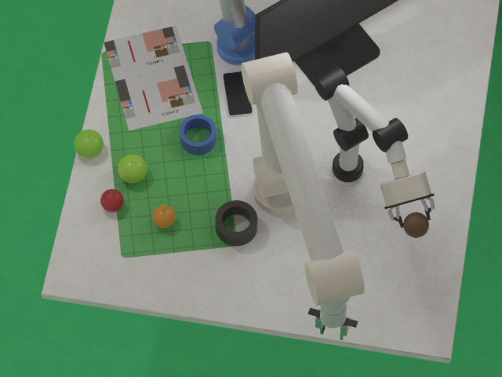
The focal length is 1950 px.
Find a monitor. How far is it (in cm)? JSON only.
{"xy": [318, 34], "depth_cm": 532.4}
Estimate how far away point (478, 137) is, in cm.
534.6
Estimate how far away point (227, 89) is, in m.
5.406
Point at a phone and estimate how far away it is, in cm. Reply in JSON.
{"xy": [236, 95], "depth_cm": 539.8}
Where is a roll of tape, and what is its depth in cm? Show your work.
Position in the image: (194, 123)
Edges: (198, 115), (198, 155)
Size in the image = 155 - 115 = 40 px
Actual size ~ 11.0 cm
Depth = focal length * actual size / size in the image = 1950 * 11.0 / 40 = 536.2 cm
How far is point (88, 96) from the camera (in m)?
6.493
